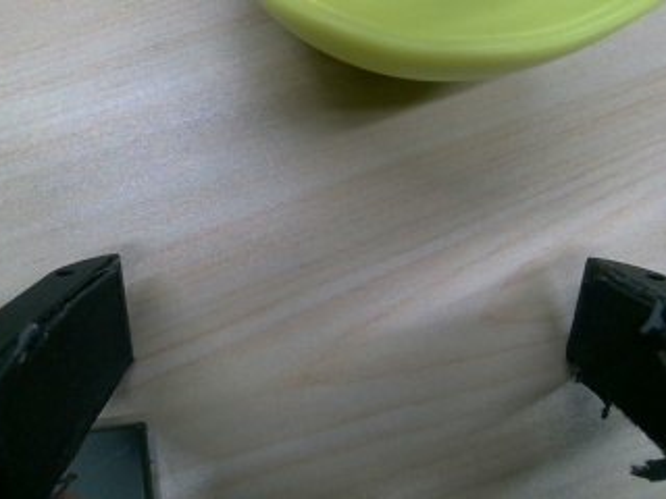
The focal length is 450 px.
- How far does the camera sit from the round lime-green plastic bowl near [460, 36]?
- 2.6 in
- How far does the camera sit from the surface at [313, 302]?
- 4.0 in
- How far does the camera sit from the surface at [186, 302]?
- 3.9 in
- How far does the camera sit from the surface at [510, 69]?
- 2.9 in
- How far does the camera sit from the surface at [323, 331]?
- 3.9 in
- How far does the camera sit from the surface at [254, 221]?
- 4.0 in
